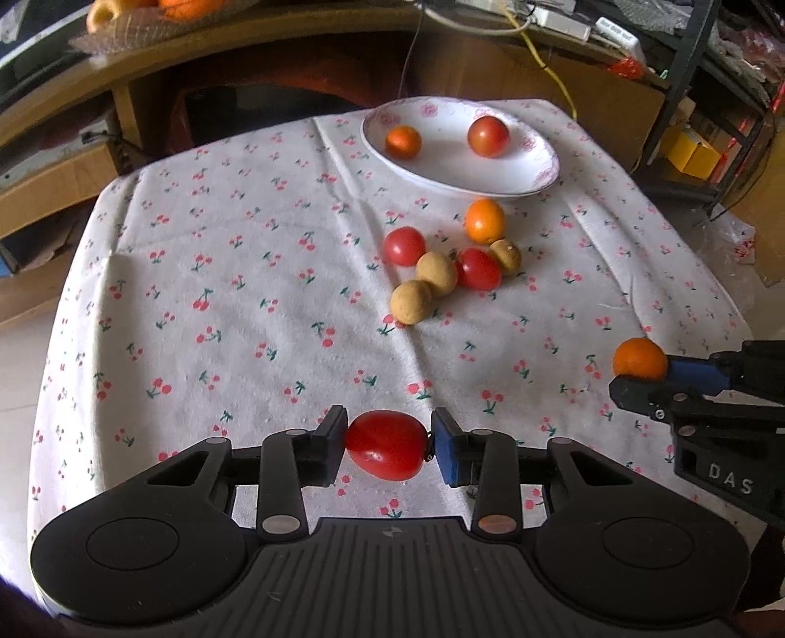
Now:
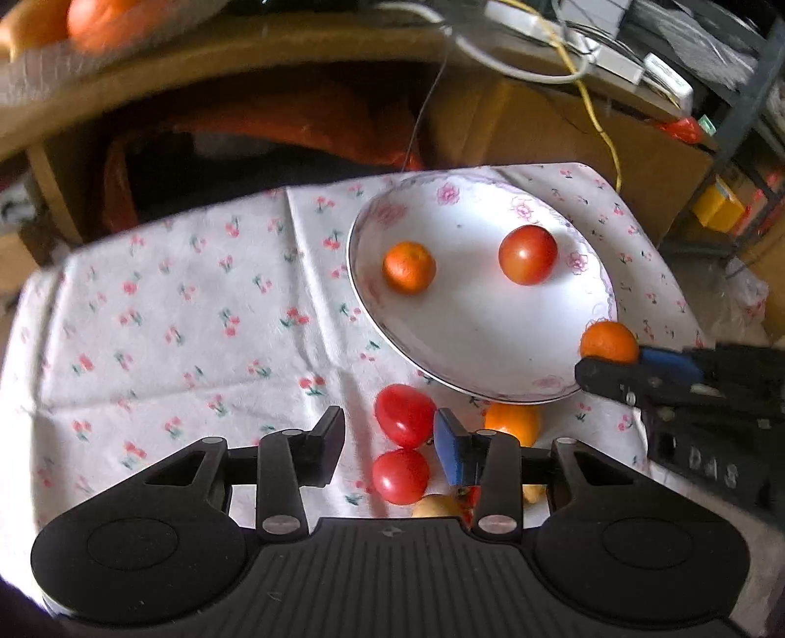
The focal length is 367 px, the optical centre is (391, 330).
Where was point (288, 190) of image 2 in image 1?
[315, 118]
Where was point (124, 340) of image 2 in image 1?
[195, 202]
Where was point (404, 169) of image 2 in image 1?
hidden
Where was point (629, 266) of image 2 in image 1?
[581, 159]
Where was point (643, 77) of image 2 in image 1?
[592, 35]
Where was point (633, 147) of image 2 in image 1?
[583, 85]
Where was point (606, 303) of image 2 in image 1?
[550, 163]
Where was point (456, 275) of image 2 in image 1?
[438, 154]
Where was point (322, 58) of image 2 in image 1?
[335, 26]
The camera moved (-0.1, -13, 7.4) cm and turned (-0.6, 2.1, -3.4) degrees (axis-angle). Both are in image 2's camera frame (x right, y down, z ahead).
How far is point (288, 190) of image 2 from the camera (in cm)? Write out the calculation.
In image 1: (315, 118)
Lens distortion: too large to triangulate
Estimated depth: about 26.6 cm
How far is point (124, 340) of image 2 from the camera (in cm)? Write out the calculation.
In image 1: (195, 202)
Lens distortion: too large to triangulate
Estimated depth: about 18.9 cm
